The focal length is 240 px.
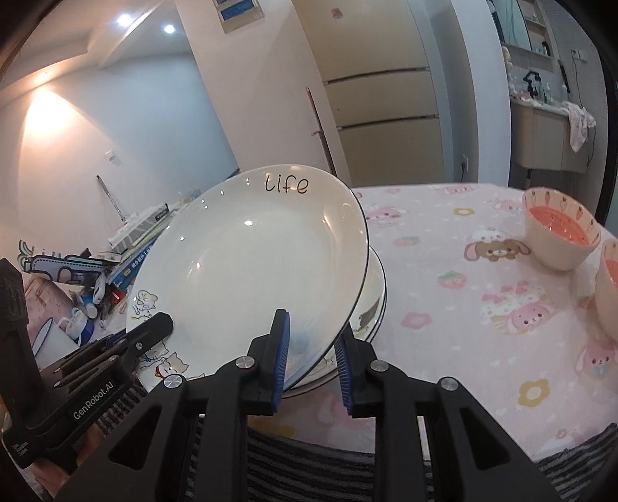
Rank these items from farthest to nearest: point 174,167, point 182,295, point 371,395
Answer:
point 174,167, point 182,295, point 371,395

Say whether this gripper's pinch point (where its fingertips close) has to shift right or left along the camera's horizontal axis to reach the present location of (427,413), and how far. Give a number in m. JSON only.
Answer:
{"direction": "right", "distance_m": 0.039}

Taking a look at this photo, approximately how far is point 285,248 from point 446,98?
1732 mm

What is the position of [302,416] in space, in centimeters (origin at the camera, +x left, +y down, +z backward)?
(0.4, 12.6, -15.8)

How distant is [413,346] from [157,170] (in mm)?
2931

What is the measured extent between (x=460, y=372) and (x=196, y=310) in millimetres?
218

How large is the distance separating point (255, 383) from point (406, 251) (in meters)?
0.242

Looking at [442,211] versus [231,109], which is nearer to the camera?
[442,211]

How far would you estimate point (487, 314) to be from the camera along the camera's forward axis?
0.169 m

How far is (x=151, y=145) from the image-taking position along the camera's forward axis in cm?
207.7

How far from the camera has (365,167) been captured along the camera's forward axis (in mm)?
1148

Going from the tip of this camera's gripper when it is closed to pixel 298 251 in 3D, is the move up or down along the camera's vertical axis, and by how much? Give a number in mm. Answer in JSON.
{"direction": "up", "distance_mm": 41}

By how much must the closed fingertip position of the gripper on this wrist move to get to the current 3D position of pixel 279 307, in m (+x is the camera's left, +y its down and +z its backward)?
(0.019, -0.004, -0.021)

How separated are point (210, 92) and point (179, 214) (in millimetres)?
1837

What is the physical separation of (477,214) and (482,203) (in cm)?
4.0

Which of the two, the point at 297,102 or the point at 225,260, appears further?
the point at 297,102

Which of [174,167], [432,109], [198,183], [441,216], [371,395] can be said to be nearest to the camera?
[371,395]

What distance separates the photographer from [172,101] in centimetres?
224.3

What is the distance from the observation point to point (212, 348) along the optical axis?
14.9 cm

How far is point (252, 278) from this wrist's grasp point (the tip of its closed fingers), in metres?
0.064

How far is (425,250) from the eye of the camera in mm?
257

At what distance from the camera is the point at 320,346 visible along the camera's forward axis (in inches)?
3.89

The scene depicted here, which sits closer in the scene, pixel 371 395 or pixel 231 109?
pixel 371 395

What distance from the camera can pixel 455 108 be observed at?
1077 millimetres

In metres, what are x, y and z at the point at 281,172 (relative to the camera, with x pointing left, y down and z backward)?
(0.022, -0.072, -0.194)

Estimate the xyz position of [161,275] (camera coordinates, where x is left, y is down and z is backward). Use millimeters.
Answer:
(136, 17, -191)

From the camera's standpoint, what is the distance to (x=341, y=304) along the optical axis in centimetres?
11.2
